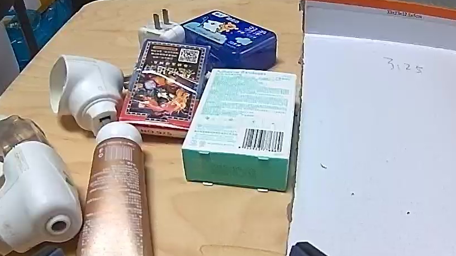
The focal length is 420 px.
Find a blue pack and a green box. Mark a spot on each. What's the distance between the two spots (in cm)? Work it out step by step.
Blue pack: pixel (230, 36), depth ≈ 37.5 cm
Green box: pixel (241, 128), depth ≈ 27.9 cm
Difference across the image ≈ 9.1 cm
Depth difference = 37.5 - 27.9 = 9.6 cm
Distance = √(difference across the image² + depth difference²) = √(9.1² + 9.6²) = 13.2 cm
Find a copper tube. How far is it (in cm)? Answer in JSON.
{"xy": [115, 206], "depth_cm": 25.2}
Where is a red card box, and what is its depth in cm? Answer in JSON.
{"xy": [166, 89], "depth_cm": 32.7}
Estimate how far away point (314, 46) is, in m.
0.404
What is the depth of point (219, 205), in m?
0.272
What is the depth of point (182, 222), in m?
0.266
